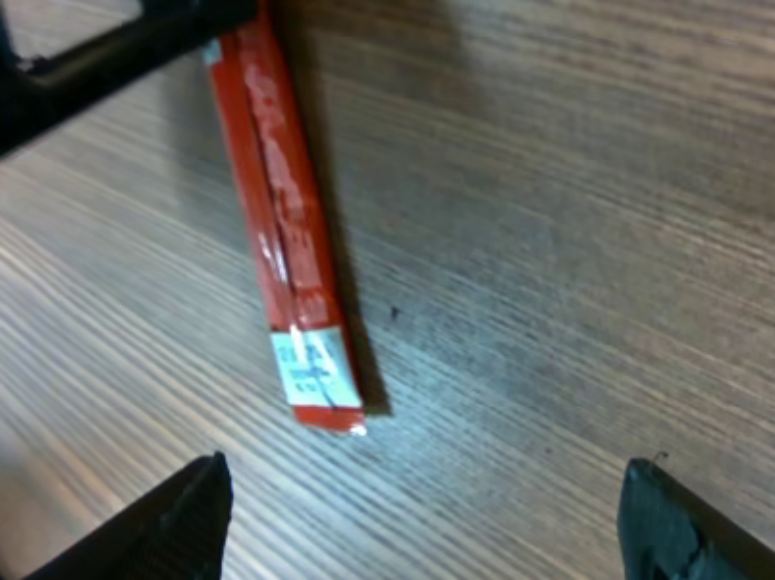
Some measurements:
- am I lined up on the red stick packet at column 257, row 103 to within 5 cm
- no
